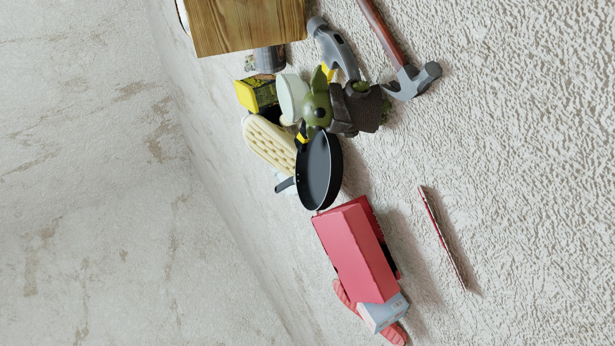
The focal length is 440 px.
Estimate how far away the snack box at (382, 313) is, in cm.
104.4
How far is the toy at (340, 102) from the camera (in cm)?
77.8
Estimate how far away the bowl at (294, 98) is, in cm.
104.3
